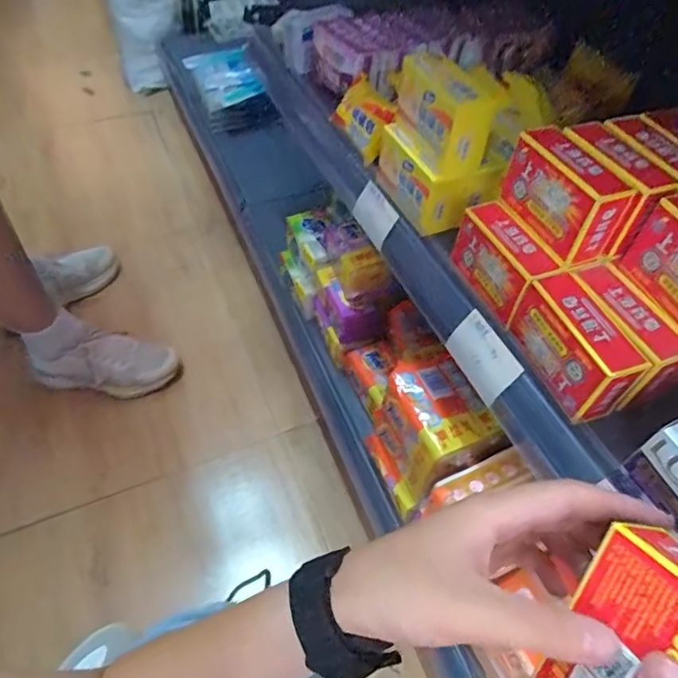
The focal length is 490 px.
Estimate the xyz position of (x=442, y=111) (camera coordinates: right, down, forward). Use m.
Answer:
(0.086, -0.189, 0.412)

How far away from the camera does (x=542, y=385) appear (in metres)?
0.376

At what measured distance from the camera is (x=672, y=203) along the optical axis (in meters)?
0.324

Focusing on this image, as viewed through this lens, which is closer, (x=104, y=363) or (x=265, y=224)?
(x=104, y=363)

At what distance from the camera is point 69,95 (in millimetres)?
1563

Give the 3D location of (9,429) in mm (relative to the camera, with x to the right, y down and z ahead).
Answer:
(-572, 157, 856)

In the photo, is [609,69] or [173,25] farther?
[173,25]

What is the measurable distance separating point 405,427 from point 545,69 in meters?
0.496

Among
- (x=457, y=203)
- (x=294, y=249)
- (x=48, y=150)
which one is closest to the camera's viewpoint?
(x=457, y=203)

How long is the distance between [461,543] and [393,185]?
377 mm

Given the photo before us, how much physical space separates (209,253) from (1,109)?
883 millimetres

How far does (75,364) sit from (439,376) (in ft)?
2.108

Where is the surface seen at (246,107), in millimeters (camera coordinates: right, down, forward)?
(-212, -531, 1131)

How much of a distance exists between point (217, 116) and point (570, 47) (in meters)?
0.822

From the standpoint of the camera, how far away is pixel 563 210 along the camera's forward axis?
35.5cm

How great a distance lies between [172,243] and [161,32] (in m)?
0.748

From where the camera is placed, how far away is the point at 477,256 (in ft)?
1.358

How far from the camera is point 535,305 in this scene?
0.361 m

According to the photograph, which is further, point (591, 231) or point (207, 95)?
point (207, 95)

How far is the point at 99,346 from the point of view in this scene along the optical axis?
2.820 ft

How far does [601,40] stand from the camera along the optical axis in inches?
23.57

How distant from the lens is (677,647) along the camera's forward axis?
0.551 ft

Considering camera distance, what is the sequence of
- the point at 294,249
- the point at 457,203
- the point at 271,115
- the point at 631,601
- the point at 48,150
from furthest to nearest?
the point at 48,150
the point at 271,115
the point at 294,249
the point at 457,203
the point at 631,601
